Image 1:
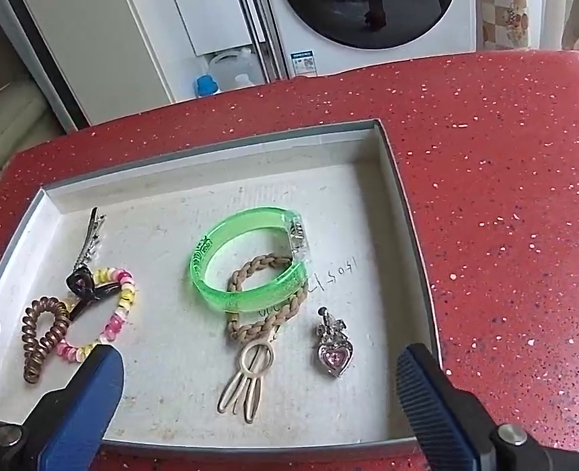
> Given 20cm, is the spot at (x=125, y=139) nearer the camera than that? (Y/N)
N
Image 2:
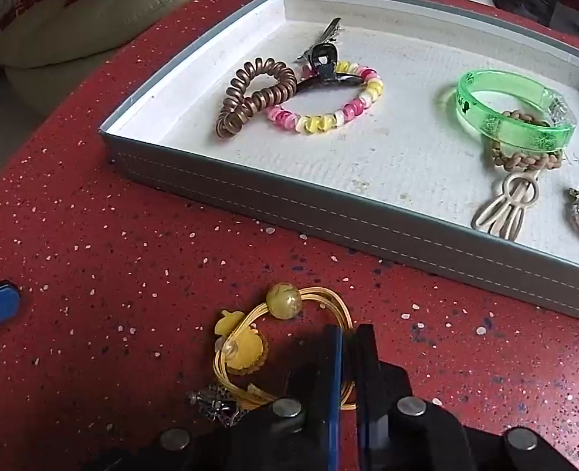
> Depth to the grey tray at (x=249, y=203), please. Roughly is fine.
Approx. 15cm
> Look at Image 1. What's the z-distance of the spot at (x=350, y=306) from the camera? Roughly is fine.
Approx. 22cm
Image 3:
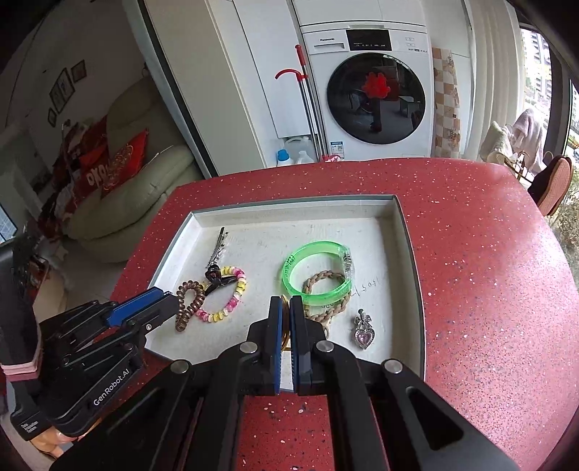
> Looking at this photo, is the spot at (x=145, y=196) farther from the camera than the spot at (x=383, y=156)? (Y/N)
N
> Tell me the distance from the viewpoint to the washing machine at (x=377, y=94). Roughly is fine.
Approx. 81cm
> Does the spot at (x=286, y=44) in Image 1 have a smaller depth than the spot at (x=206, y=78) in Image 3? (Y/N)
N
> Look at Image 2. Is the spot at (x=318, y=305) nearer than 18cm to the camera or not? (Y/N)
Y
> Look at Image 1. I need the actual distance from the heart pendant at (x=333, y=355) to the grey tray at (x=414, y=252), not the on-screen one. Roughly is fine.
Approx. 7cm
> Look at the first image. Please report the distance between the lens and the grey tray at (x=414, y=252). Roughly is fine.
Approx. 21cm
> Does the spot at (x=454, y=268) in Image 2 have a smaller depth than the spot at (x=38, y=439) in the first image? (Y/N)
N
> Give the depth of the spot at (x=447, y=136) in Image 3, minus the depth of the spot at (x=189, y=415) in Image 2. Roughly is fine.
75cm
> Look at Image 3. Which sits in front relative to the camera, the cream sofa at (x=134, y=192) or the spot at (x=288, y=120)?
The cream sofa at (x=134, y=192)
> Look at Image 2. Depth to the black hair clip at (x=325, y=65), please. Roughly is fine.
Approx. 20cm
